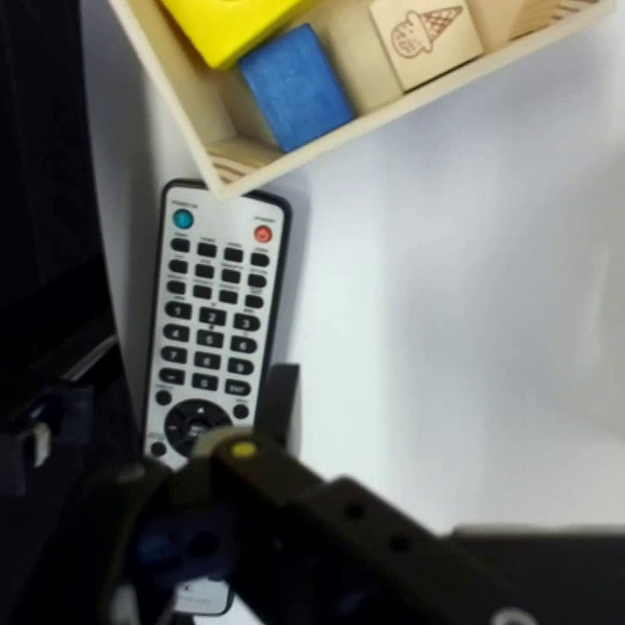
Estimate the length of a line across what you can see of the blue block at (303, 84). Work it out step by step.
Actual size ≈ 3.1 cm
Opposite edges: (258, 108), (333, 69)
Apparent size = √((333 - 258)² + (108 - 69)²) = 85 px
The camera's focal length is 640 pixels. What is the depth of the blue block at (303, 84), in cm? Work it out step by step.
Distance = focal length × actual size / apparent size = 640 × 3.1 / 85 = 23.3 cm
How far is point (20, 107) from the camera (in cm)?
100.9
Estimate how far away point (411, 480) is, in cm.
30.3
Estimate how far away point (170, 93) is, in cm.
19.2
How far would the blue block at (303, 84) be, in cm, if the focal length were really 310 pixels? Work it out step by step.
Distance = focal length × actual size / apparent size = 310 × 3.1 / 85 = 11.3 cm
